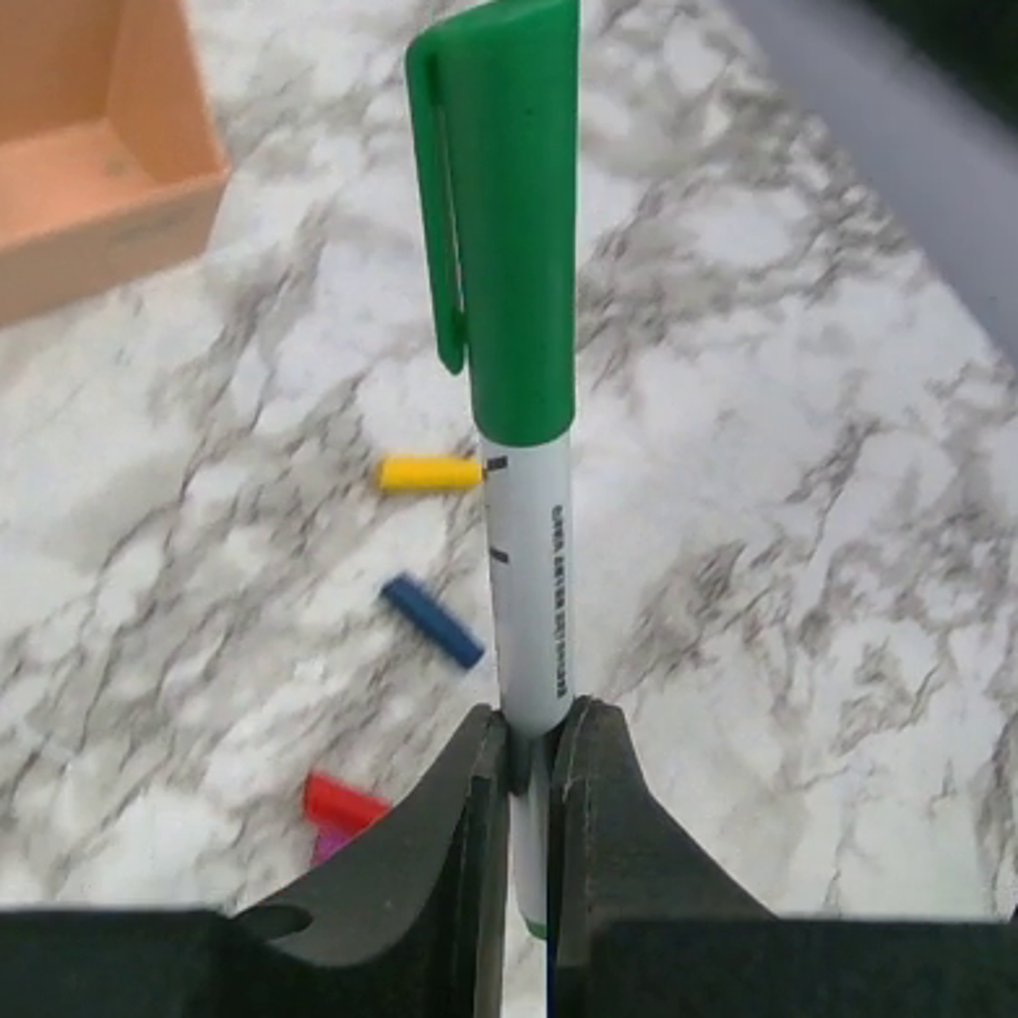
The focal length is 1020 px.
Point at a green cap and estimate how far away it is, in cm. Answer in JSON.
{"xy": [495, 68], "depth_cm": 8.4}
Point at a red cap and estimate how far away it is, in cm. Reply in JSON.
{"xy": [339, 808], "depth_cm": 31.1}
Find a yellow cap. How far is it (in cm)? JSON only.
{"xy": [399, 472], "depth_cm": 36.8}
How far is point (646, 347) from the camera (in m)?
0.475
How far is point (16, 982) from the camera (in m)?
0.032
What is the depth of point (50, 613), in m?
0.300
